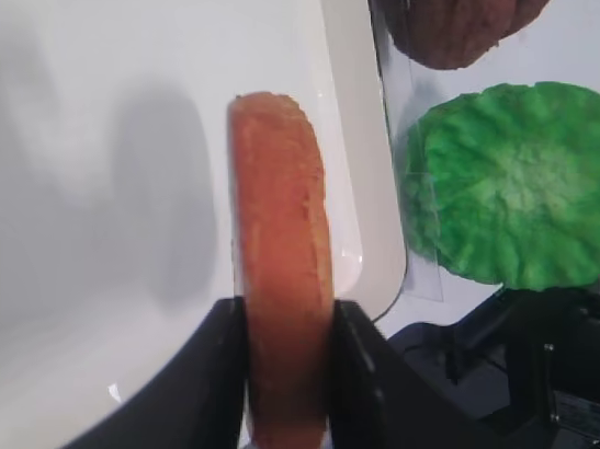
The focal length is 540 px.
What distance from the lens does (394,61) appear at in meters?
0.31

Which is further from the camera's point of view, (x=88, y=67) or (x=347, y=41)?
(x=347, y=41)

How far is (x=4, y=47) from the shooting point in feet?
0.60

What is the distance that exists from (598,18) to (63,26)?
451 mm

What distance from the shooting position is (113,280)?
0.715 ft

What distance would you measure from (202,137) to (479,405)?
0.39 meters

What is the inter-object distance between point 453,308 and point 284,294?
306 mm

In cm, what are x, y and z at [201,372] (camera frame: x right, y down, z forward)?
(-1.6, 2.3, 8.6)

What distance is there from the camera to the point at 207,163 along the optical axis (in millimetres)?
240

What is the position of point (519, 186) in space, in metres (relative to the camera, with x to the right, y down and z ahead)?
(0.120, -0.021, 0.300)

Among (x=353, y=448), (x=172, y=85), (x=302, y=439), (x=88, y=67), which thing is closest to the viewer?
(x=353, y=448)

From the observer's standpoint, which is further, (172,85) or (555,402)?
(555,402)

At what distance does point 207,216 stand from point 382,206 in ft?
0.34

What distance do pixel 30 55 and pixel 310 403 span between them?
0.16 meters

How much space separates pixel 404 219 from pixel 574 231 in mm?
90

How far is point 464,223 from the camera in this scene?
318 millimetres

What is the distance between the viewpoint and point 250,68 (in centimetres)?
24.9

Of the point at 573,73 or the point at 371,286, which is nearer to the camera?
the point at 371,286

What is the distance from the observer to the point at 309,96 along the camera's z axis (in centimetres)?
27.5

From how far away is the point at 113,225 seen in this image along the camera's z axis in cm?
21.5

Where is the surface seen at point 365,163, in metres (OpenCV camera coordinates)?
(0.036, -0.033, 0.293)

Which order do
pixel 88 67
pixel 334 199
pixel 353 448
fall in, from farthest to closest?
pixel 334 199 > pixel 88 67 > pixel 353 448

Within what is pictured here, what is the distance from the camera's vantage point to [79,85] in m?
0.20
